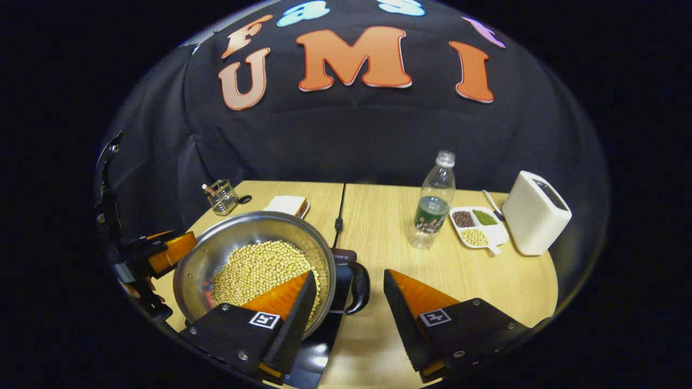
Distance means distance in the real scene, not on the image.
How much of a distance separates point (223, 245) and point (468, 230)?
21.36 inches

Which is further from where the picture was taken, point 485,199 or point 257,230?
point 485,199

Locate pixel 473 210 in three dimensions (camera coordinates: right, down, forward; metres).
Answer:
(0.393, -0.001, 0.432)

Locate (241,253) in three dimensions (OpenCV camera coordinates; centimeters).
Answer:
(-17.8, 8.5, 27.0)

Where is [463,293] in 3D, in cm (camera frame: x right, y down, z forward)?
(22.5, 17.4, 24.2)

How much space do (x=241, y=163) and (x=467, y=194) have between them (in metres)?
0.999

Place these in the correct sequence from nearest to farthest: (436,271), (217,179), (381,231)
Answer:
(436,271), (381,231), (217,179)

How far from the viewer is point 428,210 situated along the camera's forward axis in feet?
0.922

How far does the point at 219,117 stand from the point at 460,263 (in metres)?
1.022

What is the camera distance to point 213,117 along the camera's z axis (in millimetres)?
526

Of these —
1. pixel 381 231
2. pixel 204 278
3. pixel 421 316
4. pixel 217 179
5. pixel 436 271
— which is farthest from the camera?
pixel 217 179

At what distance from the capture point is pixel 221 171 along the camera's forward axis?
74.7cm

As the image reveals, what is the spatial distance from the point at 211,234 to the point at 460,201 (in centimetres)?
66.8

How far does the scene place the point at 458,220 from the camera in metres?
0.407

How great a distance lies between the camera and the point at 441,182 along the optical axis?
0.797 feet

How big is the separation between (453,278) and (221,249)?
44.0 cm

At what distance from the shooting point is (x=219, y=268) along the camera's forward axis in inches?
9.49

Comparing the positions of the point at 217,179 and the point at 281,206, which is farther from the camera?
the point at 217,179

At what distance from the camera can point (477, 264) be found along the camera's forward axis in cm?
28.7

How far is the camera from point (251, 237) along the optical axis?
0.288 meters

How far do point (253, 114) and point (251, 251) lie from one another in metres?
0.635

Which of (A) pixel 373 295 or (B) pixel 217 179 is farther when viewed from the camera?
(B) pixel 217 179

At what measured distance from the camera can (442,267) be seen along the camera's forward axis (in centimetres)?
30.2
